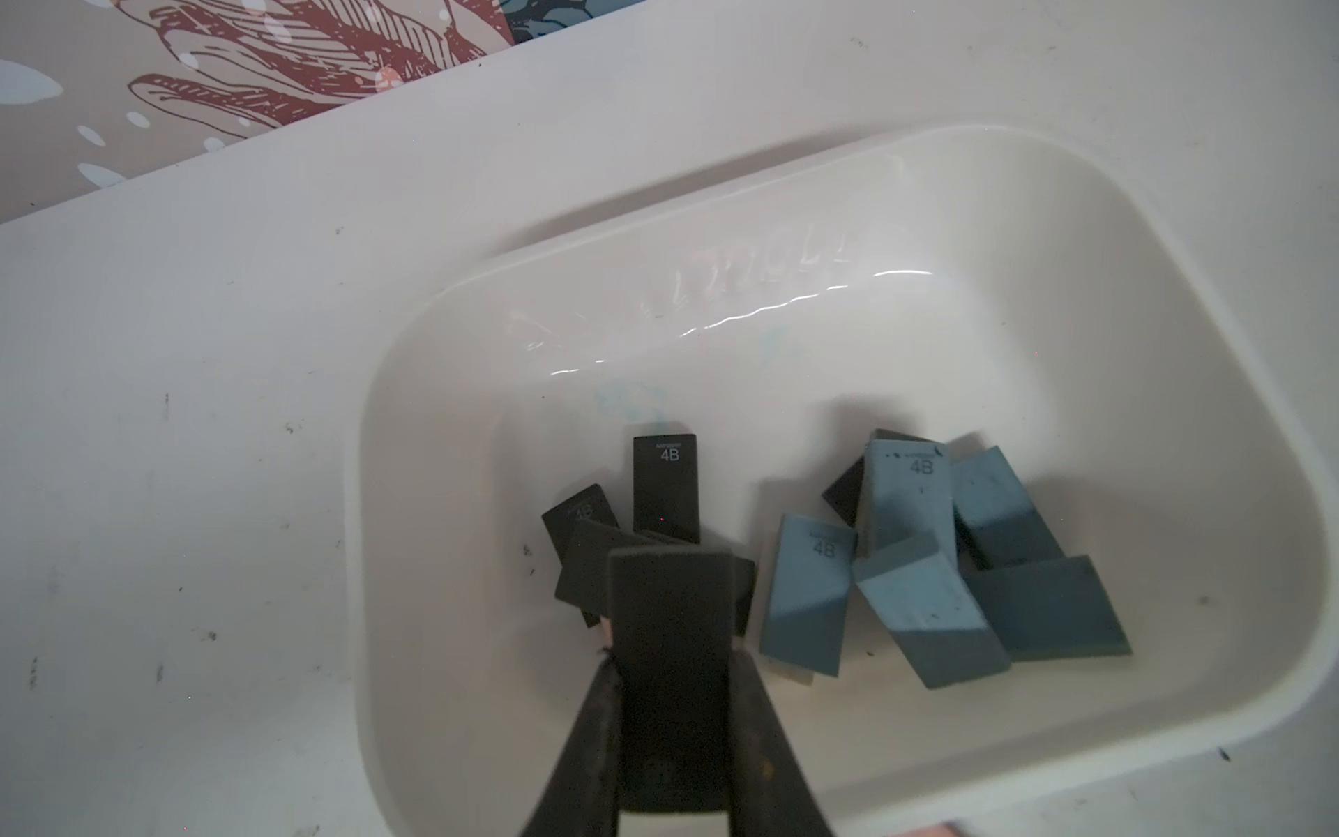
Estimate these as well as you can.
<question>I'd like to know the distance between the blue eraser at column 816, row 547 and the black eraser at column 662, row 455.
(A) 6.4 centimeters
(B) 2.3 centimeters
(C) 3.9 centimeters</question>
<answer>A</answer>
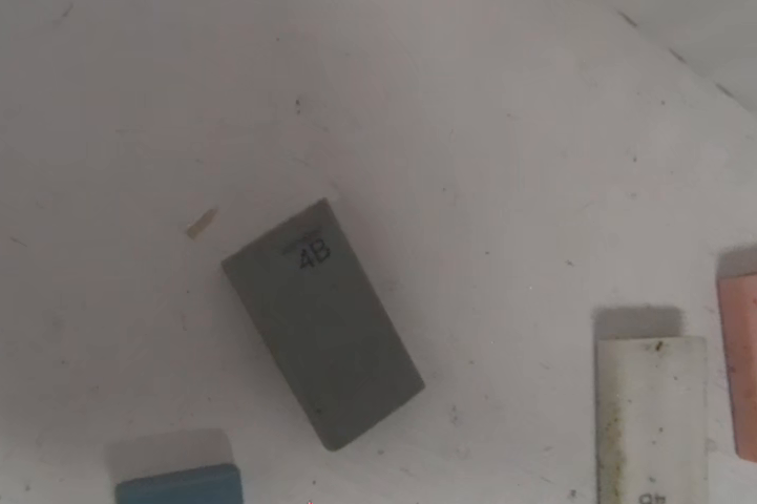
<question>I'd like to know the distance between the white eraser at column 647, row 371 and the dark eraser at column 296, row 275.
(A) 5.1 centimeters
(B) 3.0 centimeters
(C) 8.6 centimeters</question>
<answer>C</answer>
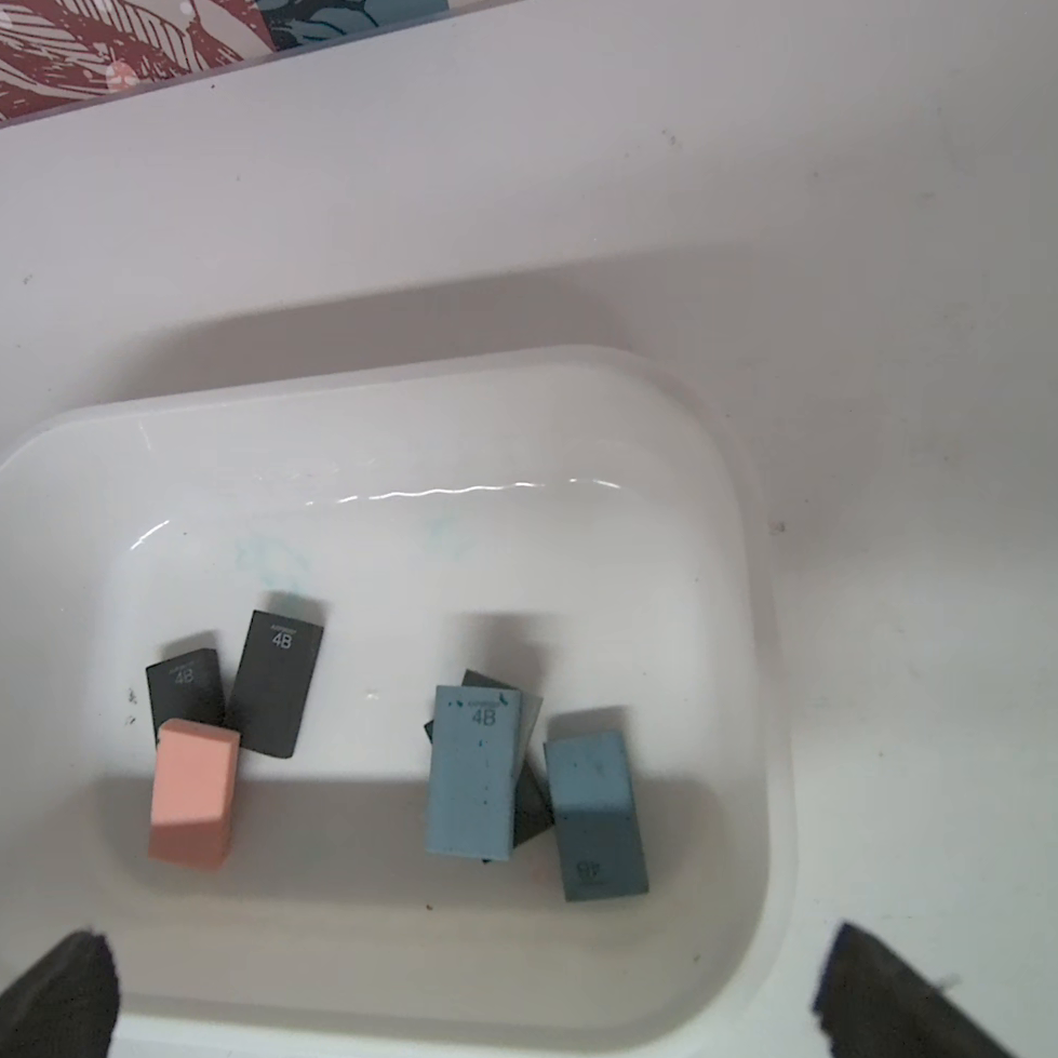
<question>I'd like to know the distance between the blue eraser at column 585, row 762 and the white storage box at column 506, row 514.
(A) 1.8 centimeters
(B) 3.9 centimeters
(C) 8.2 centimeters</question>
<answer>C</answer>
